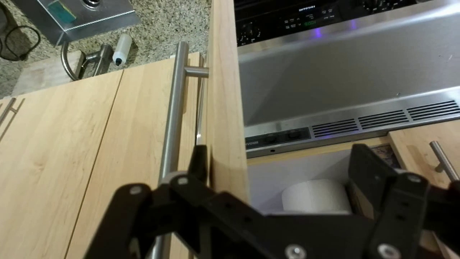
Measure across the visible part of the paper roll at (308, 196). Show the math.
Physical span: about 14.9 cm
Edge pixels: (281, 196), (347, 196)
Span in the image = 347 - 281 = 66 px
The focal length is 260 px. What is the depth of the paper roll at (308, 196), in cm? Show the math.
Distance from the camera = focal length * physical span / span in the image = 260 * 14.9 / 66 = 58.7 cm
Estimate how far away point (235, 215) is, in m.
0.09
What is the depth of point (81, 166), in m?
0.62
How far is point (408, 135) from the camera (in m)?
0.48
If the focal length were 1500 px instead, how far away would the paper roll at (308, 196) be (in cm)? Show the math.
Distance from the camera = focal length * physical span / span in the image = 1500 * 14.9 / 66 = 338.6 cm
